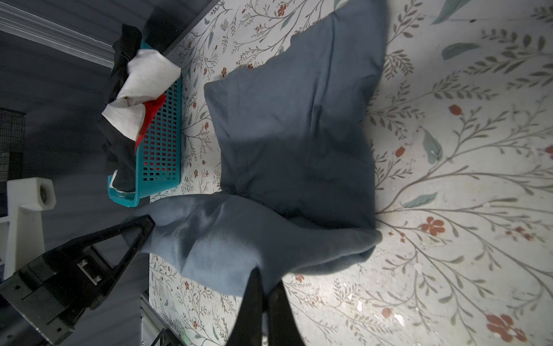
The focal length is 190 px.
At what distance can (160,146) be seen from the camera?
0.44m

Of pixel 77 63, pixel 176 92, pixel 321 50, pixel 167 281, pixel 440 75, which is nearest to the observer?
pixel 440 75

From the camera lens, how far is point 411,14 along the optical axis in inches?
7.35

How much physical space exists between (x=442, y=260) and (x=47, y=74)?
879mm

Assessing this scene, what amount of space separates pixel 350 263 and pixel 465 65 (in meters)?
0.19

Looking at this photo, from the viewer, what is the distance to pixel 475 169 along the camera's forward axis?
15.7 centimetres

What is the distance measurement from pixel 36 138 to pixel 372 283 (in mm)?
790

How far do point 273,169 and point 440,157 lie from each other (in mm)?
178

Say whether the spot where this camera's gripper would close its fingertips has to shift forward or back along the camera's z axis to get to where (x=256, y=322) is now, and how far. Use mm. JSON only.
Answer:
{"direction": "back", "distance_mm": 31}

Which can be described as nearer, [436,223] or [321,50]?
[436,223]

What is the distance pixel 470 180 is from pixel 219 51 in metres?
0.42

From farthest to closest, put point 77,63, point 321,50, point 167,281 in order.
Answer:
point 77,63
point 167,281
point 321,50

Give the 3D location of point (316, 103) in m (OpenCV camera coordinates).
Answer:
(0.060, -0.074, 0.237)

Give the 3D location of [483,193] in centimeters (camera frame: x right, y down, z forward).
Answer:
(17.3, 1.8, 15.4)

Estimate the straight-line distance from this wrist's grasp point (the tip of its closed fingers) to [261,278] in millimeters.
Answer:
12

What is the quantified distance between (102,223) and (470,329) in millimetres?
800

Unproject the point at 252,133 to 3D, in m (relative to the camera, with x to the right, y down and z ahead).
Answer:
(-0.023, -0.051, 0.306)

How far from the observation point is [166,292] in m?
0.53

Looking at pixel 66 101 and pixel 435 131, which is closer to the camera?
pixel 435 131

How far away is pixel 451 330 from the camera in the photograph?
164 millimetres

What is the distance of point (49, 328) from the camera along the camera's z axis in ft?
0.52

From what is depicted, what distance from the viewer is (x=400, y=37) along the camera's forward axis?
0.631 feet

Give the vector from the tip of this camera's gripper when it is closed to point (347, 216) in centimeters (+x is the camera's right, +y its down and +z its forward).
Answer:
(8.6, -0.3, 11.0)

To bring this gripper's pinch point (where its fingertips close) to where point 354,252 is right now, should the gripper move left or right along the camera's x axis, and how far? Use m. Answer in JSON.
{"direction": "right", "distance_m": 0.073}

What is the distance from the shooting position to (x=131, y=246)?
0.730 ft

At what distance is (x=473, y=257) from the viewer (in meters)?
0.16

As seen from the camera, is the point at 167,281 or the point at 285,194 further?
the point at 167,281
